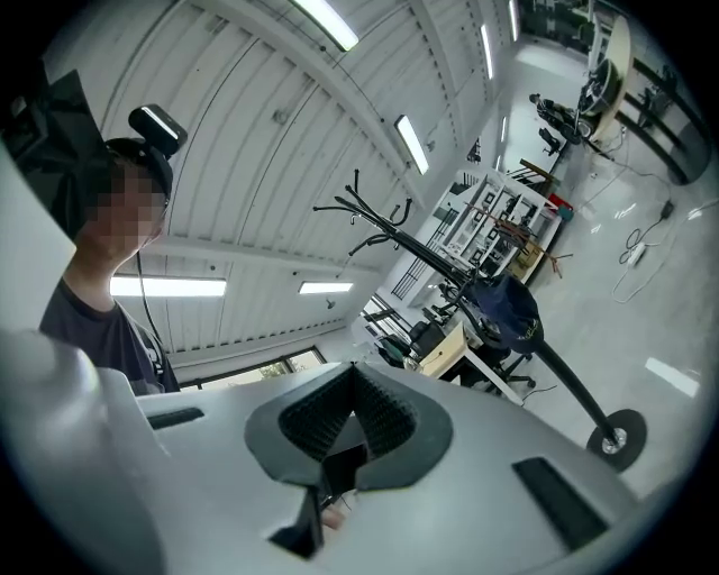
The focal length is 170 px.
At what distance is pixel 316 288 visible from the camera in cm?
256.5

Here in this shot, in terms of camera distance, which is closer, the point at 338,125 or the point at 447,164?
the point at 338,125

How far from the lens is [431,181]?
3.38 m

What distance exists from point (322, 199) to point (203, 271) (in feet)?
5.52

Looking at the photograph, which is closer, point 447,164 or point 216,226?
point 216,226

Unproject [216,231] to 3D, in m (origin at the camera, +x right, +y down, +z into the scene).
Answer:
(-1.433, -0.521, 1.409)

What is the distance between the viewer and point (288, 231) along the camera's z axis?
6.675 ft

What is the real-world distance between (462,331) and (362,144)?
2.48m

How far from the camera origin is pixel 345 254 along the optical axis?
10.361 ft

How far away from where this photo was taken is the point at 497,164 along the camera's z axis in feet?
14.62

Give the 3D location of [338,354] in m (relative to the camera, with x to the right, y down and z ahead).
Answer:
(-0.466, 1.853, 4.198)

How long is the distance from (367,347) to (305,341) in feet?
5.20

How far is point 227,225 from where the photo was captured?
57.27 inches

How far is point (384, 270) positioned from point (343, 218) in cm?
234.2

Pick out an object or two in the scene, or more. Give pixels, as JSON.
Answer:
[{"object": "cap", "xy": [507, 310]}]

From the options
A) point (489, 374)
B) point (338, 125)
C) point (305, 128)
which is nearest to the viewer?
point (489, 374)

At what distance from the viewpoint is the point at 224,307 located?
2.02 m

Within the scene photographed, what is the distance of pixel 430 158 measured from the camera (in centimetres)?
285.0
